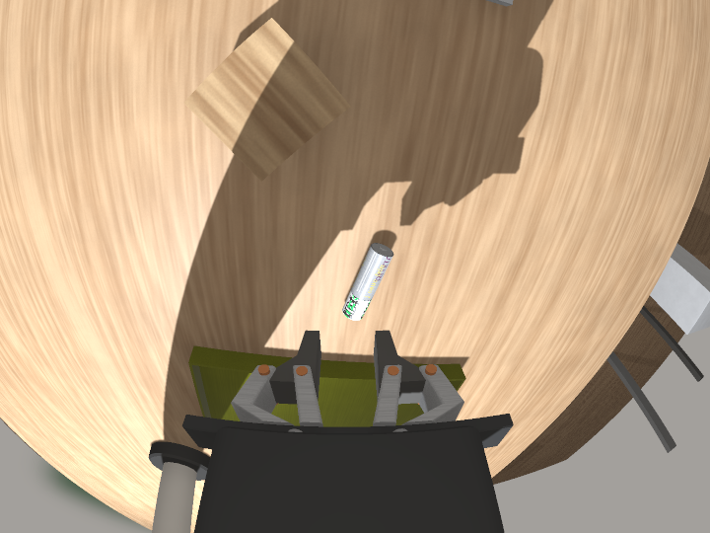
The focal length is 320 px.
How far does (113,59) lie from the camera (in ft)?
0.350

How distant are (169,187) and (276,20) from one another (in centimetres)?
10.4

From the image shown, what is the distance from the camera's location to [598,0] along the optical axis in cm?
10.6

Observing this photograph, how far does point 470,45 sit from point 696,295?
5.096 feet

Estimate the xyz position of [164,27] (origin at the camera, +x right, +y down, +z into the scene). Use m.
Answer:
(-0.093, -0.117, 0.105)

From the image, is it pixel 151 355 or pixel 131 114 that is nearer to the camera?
pixel 131 114

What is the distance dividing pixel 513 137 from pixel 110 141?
0.747ft

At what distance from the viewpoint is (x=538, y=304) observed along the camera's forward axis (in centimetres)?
23.6

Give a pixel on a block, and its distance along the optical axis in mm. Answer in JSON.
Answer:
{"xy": [266, 100], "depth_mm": 99}

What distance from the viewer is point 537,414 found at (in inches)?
14.47

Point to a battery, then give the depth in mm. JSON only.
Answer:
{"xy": [367, 280], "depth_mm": 184}

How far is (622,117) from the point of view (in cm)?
15.1

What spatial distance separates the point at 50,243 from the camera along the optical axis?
0.154m

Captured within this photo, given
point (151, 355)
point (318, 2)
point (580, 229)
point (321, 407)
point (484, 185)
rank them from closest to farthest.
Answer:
1. point (318, 2)
2. point (484, 185)
3. point (580, 229)
4. point (151, 355)
5. point (321, 407)

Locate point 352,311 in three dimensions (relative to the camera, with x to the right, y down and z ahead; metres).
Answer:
(-0.002, 0.028, 0.196)

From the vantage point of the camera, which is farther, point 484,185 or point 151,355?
point 151,355

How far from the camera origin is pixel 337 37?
12.2 centimetres

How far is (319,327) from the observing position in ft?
0.718

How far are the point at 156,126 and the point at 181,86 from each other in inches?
1.01
